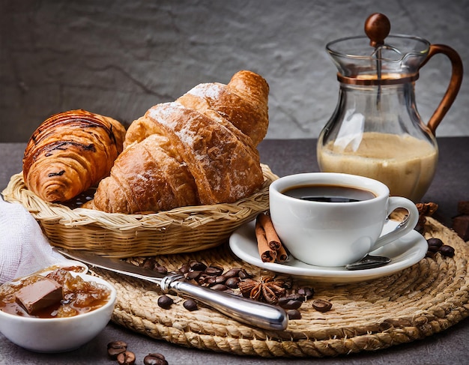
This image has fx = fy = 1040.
**Question:** Quick check: width of the glass pitcher? Roughly is fine.
**Answer:** Approximately 106 millimeters

**Question:** Would the croissant at (191,151) make it through a 130 millimeters-wide passage? Answer yes or no.
**Answer:** Yes

**Question:** Compute the real length of the white saucer. Roughly is fine.
**Answer:** Approximately 149 millimeters

**Question:** Actual length of the glass pitcher, please. Roughly is fine.
**Answer:** Approximately 167 millimeters

